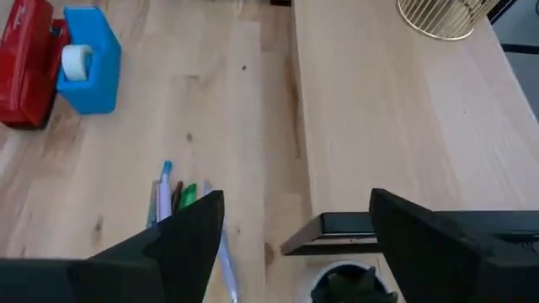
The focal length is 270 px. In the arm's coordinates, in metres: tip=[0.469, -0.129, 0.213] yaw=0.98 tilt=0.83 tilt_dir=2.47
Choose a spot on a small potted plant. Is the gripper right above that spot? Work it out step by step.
Small potted plant: at (349, 282)
Spot straight below the gripper: (264, 257)
Offset right in the picture ≈ 0.064 m
Offset up in the picture ≈ -0.028 m
Picture right, in the arm's axes = (cos(yaw), sin(yaw)) = (cos(0.98), sin(0.98)) = (0.557, 0.830)
Picture up, in the arm's axes = (-sin(yaw), cos(yaw)) = (-0.830, 0.557)
Move = offset right × picture right + offset up × picture up = 0.064 × (0.557, 0.830) + (-0.028) × (-0.830, 0.557) = (0.059, 0.038) m
Target = tip + move = (0.469, -0.129) + (0.059, 0.038) = (0.528, -0.091) m
Length of the move = √(0.059² + 0.038²) = 0.070 m
Lined up (within 0.02 m)? 0.070 ≥ 0.02, so no
